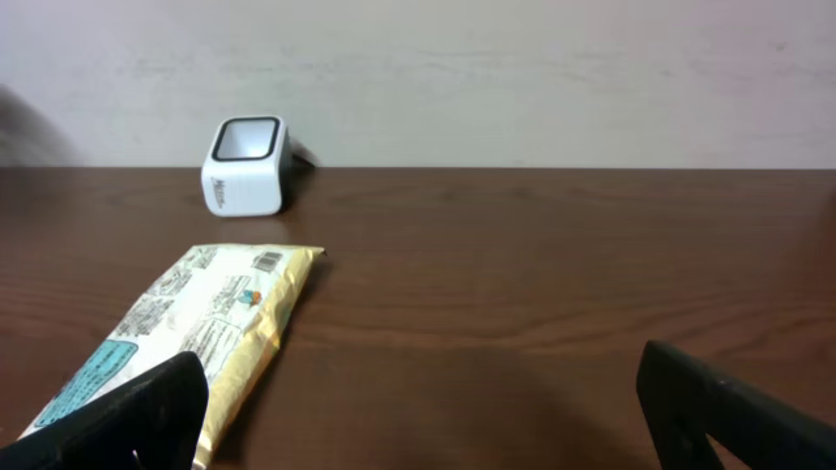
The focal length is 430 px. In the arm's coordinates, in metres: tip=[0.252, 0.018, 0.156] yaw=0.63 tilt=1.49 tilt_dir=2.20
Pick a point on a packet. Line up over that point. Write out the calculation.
Packet: pixel (213, 308)
Going straight down, the gripper lands: below the image
Gap right in the image ≈ -0.148 m
Gap up in the image ≈ 0.169 m
Image right, in the arm's axes = (cos(yaw), sin(yaw)) = (cos(0.63), sin(0.63)) = (0.808, 0.589)
Image up, in the arm's axes = (-sin(yaw), cos(yaw)) = (-0.589, 0.808)
Move = gap right × image right + gap up × image up = -0.148 × (0.808, 0.589) + 0.169 × (-0.589, 0.808) = (-0.219, 0.049) m
New position = tip + move = (0.252, 0.018) + (-0.219, 0.049) = (0.033, 0.067) m
Distance to move = √((-0.219)² + 0.049²) = 0.224 m
Lined up before moving (within 0.02 m)? 0.224 ≥ 0.02, so no
